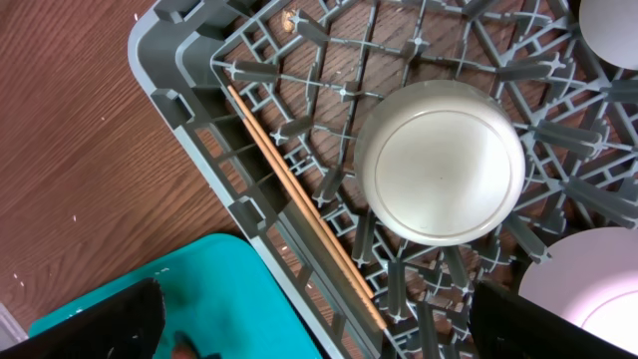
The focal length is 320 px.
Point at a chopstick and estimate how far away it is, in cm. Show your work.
Pixel: (275, 160)
Endpoints: (231, 95), (386, 325)
Size in pixels = sqrt((386 - 231)^2 + (325 - 95)^2) = 277 px
True size ≈ 26.9 cm
Distance from the camera = focal length * true size / size in pixels = 320 * 26.9 / 277 = 31.1 cm
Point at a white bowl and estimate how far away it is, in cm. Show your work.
Pixel: (440, 160)
Endpoints: (367, 201), (510, 125)
Size in pixels = sqrt((510 - 367)^2 + (201 - 125)^2) = 162 px
True size ≈ 9.6 cm
Distance from the camera = focal length * true size / size in pixels = 320 * 9.6 / 162 = 19.0 cm
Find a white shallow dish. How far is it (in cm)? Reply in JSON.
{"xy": [581, 285], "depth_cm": 20.7}
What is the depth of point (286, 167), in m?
0.302
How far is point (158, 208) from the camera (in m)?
0.375
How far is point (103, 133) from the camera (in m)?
0.365
